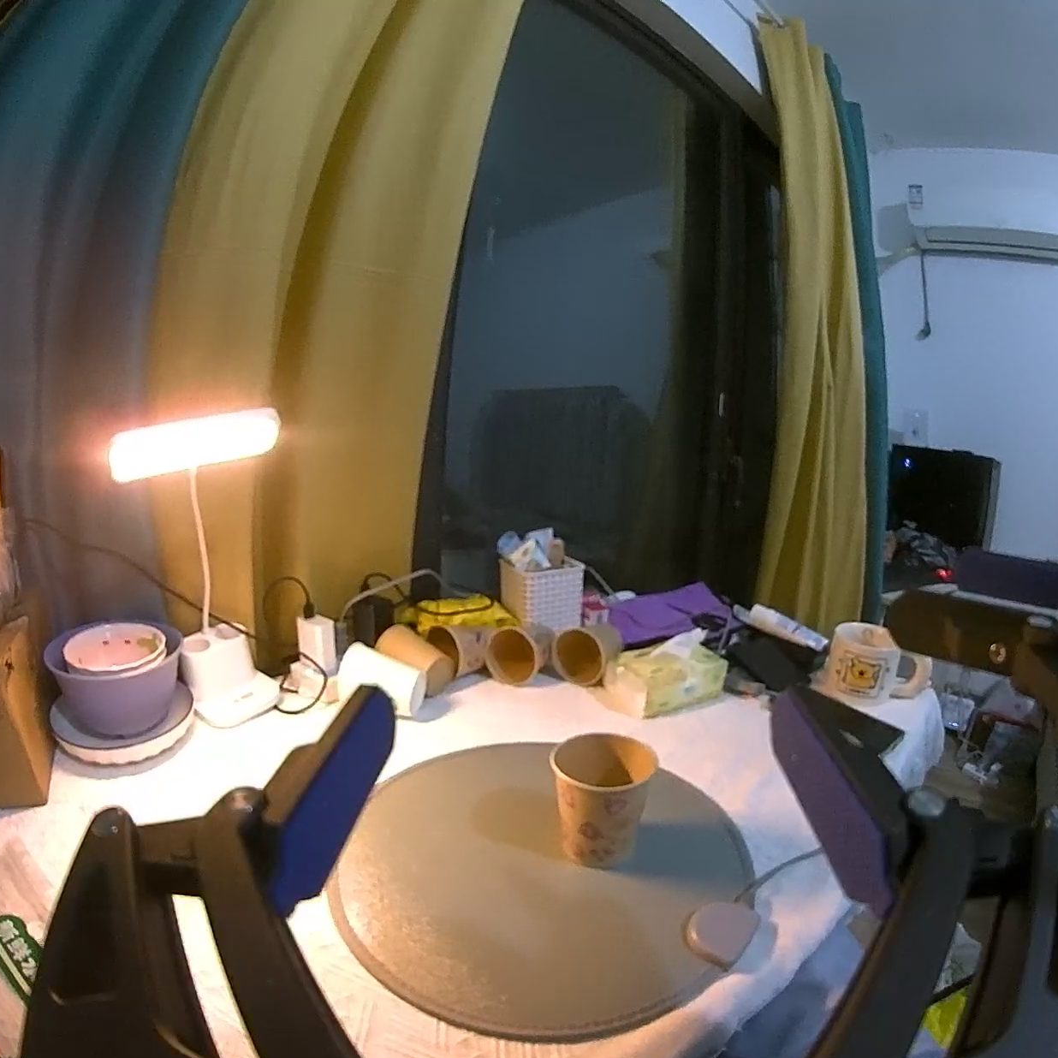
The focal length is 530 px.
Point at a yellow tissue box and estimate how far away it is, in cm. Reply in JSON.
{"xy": [646, 681], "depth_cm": 57.9}
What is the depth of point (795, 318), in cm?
118.2
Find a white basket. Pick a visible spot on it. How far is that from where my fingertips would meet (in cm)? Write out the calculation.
Where the fingertips would meet: pixel (576, 693), depth ≈ 13.1 cm
White basket: pixel (546, 597), depth ≈ 75.9 cm
Forward = object depth - fingertip depth = 75.9 - 13.1 = 62.8 cm
Right of the fingertips ≈ -4.5 cm
Down from the fingertips ≈ 2.4 cm
Total distance = √(forward² + right² + down²) = √(62.8² + (-4.5)² + 2.4²) = 63.0 cm
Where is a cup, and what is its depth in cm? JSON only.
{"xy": [603, 775], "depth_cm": 38.3}
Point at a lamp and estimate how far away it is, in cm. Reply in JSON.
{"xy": [222, 678], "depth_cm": 48.2}
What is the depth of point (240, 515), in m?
0.492
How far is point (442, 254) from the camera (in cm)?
60.7
